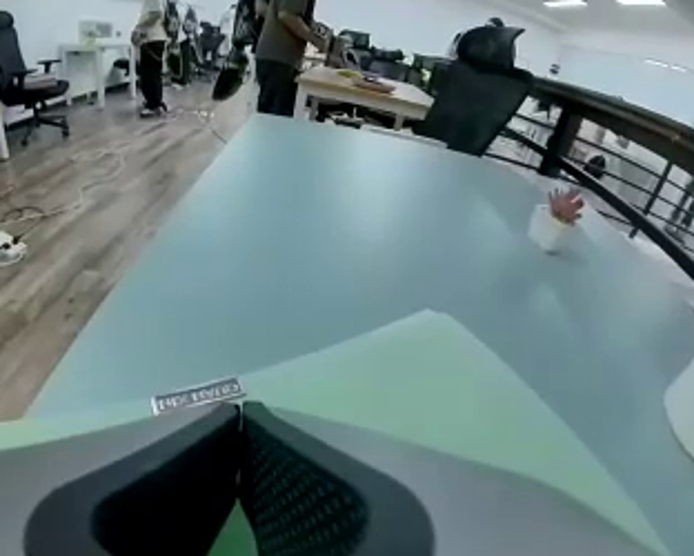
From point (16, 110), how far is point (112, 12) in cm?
189.4

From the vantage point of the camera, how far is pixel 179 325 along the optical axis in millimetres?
202

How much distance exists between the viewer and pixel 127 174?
1.873 metres

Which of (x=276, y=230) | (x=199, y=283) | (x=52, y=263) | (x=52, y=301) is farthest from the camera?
(x=52, y=263)

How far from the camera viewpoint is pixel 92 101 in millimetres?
3073

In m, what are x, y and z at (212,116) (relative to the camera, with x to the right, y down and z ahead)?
(-1.403, -1.775, 3.203)

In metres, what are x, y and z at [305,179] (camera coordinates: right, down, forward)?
(-0.051, -0.131, 0.433)

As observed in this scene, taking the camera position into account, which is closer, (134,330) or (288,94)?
(134,330)

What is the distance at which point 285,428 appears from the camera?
0.300 feet

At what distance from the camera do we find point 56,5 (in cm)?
194.7

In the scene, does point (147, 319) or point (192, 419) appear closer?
point (192, 419)

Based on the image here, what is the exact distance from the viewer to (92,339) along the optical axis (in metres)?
0.169

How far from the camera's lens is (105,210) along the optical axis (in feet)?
4.947

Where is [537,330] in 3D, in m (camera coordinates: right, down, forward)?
(0.175, 0.049, 0.308)

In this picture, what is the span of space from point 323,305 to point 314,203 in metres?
0.166

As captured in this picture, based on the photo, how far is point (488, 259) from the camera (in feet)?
1.265

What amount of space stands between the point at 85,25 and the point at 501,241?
4524 millimetres

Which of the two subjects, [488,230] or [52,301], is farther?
[52,301]

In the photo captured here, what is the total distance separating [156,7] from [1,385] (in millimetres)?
3890

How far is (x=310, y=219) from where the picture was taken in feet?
1.158

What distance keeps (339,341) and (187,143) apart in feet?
9.531

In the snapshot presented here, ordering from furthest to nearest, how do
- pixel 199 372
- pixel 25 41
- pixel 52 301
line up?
pixel 25 41
pixel 52 301
pixel 199 372

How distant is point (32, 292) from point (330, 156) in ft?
4.293
